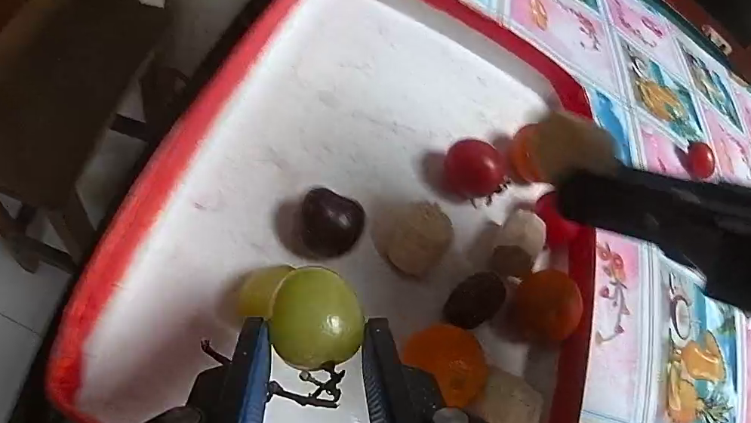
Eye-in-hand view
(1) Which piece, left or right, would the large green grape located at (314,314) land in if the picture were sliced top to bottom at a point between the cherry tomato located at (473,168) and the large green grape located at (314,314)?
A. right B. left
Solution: B.
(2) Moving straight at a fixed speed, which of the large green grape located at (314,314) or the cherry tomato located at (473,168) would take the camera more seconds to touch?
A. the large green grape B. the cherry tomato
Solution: B.
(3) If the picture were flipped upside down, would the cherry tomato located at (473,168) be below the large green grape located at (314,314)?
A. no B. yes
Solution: B.
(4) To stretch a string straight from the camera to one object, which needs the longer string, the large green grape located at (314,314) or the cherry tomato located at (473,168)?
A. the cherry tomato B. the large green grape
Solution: A.
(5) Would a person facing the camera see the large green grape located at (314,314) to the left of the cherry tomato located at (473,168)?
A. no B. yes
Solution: A.
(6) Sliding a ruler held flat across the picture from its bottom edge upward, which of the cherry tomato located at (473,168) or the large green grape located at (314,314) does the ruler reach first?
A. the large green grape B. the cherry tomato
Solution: A.
